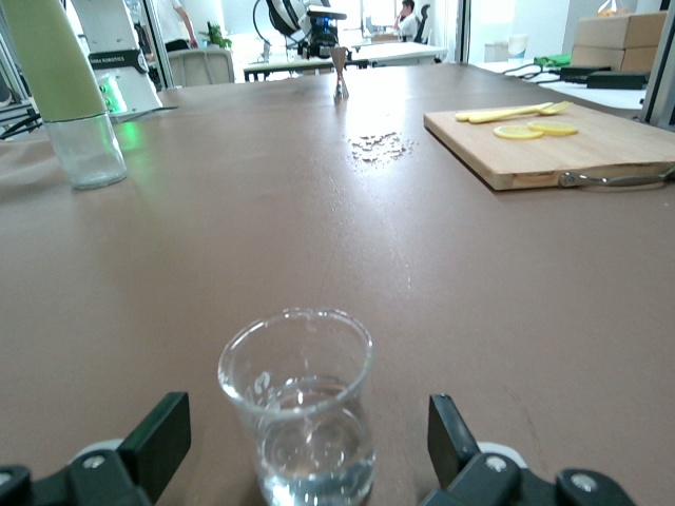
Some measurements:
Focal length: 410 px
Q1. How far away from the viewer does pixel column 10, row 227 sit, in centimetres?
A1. Depth: 41 centimeters.

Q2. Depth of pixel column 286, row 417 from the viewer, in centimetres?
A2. 14 centimeters, roughly.

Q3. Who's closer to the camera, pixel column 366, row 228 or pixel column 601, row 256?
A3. Should be pixel column 601, row 256.

